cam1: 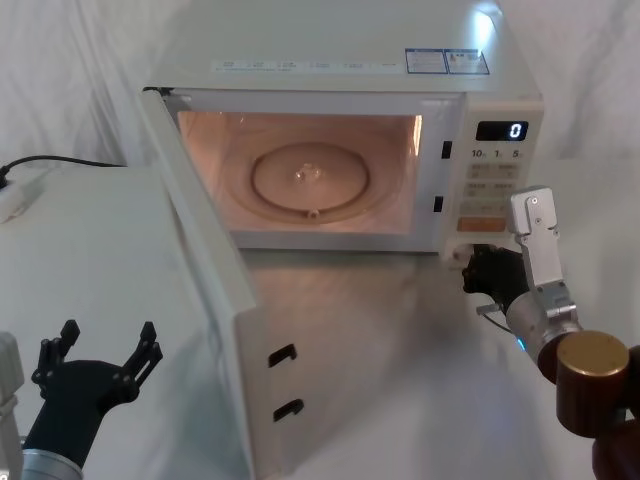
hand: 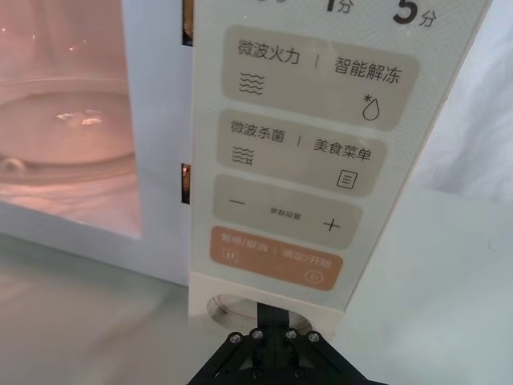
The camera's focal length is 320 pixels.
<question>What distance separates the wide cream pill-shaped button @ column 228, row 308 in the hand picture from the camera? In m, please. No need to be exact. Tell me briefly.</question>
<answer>Depth: 0.17 meters.</answer>
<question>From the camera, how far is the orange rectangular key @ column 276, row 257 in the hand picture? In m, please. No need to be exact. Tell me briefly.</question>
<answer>About 0.14 meters.</answer>
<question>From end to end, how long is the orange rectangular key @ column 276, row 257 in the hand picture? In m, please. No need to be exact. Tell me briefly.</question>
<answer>Maybe 0.06 meters.</answer>
